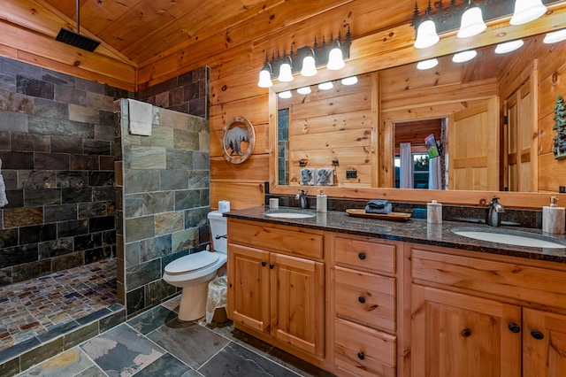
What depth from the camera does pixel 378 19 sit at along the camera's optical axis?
185cm

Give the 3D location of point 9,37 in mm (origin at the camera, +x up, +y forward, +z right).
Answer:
(1424, 2414, -2585)

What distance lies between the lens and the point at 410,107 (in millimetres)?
1696

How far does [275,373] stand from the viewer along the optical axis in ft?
4.93

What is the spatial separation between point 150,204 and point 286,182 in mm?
1200

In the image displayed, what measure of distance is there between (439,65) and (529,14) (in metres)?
0.42

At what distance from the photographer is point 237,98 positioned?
2533mm

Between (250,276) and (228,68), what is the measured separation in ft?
6.66

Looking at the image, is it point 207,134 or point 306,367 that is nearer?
point 306,367

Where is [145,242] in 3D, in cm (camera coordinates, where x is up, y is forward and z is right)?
(-46, 219, -118)

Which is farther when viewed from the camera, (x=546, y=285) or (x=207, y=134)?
(x=207, y=134)

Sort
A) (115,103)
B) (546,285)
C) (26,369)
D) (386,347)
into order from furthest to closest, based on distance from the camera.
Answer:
1. (115,103)
2. (26,369)
3. (386,347)
4. (546,285)

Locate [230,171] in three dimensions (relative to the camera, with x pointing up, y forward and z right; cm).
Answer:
(18, 262, -54)

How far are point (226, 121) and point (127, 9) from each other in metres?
1.52

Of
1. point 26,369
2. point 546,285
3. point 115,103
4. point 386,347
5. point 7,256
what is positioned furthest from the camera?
point 7,256

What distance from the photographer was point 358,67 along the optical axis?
1.85 metres

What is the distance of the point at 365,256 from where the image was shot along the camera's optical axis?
4.28 feet

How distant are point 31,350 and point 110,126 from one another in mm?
2406

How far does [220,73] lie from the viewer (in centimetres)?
265

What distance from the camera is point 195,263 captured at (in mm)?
2062

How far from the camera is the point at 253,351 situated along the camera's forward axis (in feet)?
5.50

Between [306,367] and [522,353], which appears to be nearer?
[522,353]

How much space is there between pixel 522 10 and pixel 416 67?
1.72 ft
